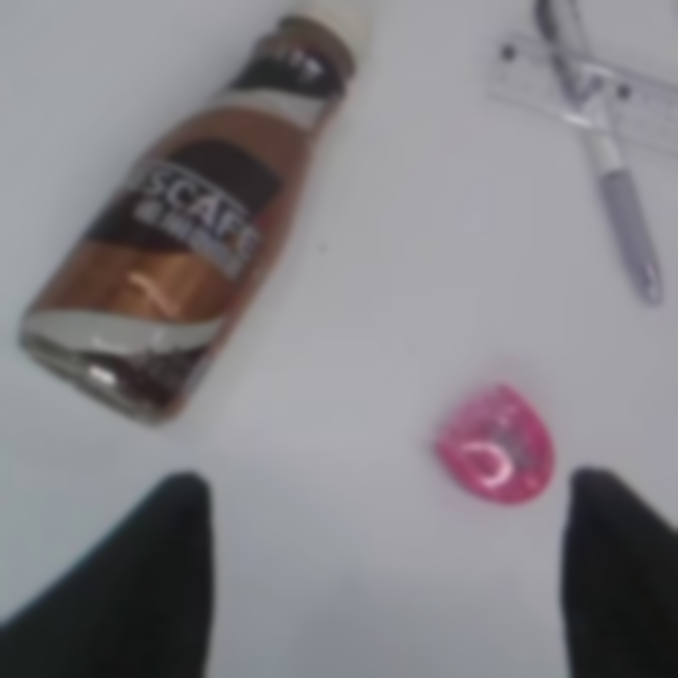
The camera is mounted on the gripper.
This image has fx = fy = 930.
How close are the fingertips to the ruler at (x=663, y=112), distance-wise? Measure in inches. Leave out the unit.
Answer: 12.0
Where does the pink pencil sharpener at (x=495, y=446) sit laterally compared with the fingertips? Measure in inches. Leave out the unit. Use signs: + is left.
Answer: -1.6
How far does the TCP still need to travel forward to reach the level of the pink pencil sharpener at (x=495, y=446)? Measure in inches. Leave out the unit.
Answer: 7.7
